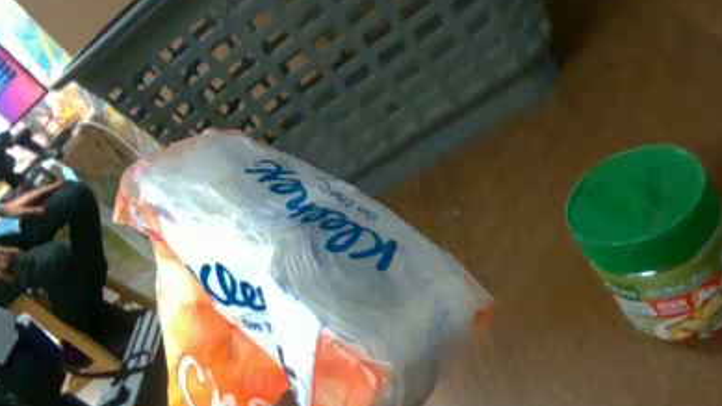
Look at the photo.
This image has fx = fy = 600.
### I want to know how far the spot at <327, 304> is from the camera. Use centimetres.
7.8cm

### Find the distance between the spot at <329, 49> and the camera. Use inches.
20.4in

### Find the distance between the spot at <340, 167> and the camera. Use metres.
0.598m

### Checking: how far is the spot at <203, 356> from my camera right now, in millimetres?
109mm

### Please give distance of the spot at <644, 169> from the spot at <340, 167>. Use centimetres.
33.7cm

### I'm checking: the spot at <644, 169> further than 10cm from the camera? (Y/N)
Y

